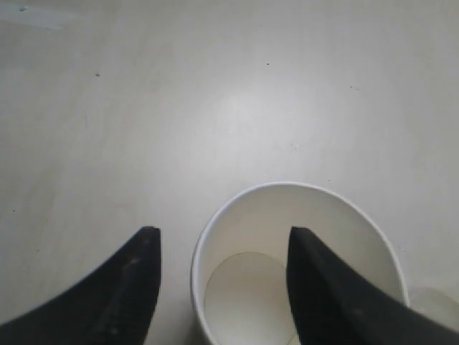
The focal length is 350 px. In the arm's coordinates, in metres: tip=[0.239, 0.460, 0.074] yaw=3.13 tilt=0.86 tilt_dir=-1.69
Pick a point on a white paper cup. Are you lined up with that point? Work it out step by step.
White paper cup: pixel (251, 287)
Going straight down, the gripper lands at: (205, 288)
Gap right in the picture ≈ 0.025 m
Gap up in the picture ≈ 0.000 m
Picture right, in the arm's axes = (cos(yaw), sin(yaw)) = (cos(3.13), sin(3.13)) = (-1.000, 0.012)
Picture up, in the arm's axes = (-sin(yaw), cos(yaw)) = (-0.012, -1.000)
Move = gap right * picture right + gap up * picture up = 0.025 * (-1.000, 0.012) + 0.000 * (-0.012, -1.000) = (-0.025, 0.000) m
New position = tip + move = (0.239, 0.460) + (-0.025, 0.000) = (0.214, 0.460) m
Length of the move = sqrt((-0.025)^2 + 0.000^2) = 0.025 m
Lined up (within 0.02 m)? 0.025 >= 0.02, so no
